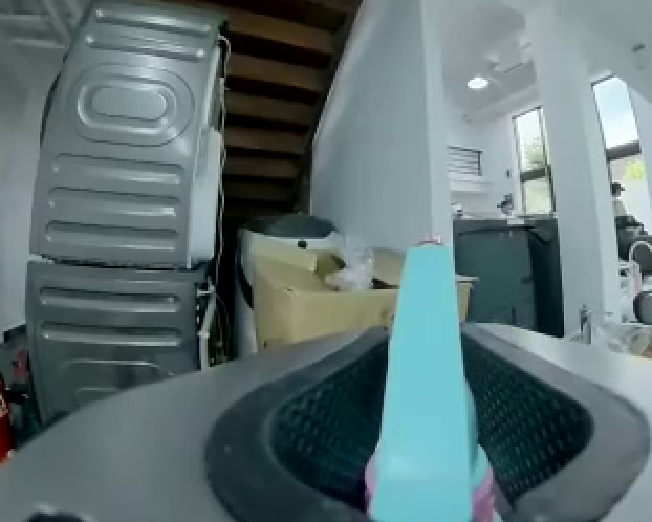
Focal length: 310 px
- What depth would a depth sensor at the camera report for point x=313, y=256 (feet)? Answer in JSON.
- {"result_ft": 4}
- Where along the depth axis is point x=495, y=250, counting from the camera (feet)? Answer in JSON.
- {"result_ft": 5}
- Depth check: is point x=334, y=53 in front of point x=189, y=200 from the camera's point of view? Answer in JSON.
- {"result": false}
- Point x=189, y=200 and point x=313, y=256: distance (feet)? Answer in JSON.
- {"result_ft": 2}
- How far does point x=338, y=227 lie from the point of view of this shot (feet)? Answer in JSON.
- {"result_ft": 7}
